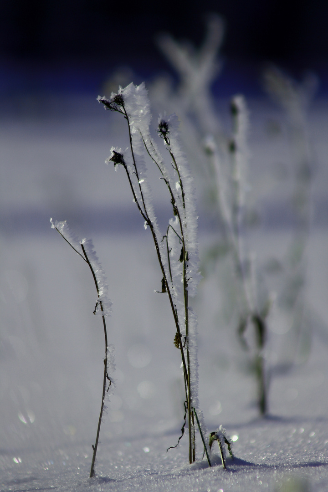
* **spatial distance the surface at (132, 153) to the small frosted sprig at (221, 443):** 17 centimeters.
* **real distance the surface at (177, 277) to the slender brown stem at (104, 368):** 7 centimeters.
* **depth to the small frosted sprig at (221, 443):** 21 centimeters.
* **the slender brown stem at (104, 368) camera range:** 23 centimeters.
